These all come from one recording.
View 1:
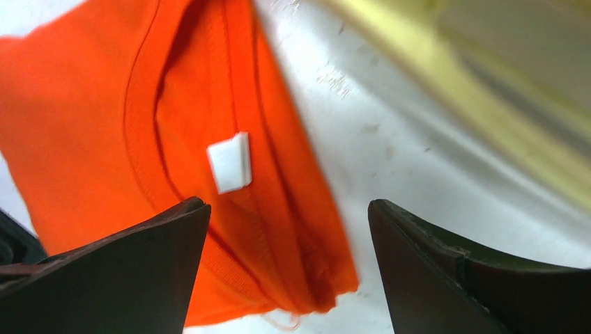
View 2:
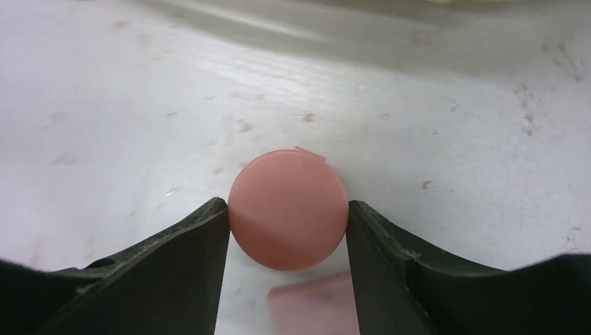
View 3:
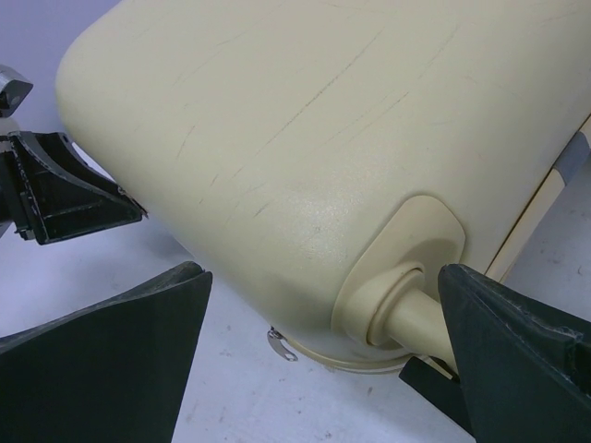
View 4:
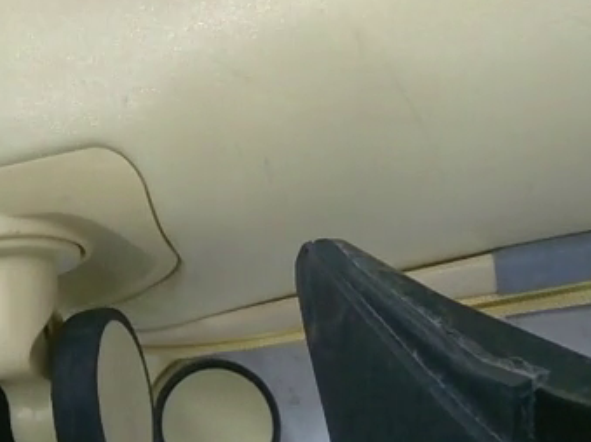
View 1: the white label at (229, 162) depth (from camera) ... 16.6 centimeters
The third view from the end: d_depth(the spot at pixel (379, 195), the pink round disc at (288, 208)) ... 4.9 centimeters
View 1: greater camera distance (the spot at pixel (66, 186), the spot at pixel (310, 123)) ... The spot at pixel (66, 186)
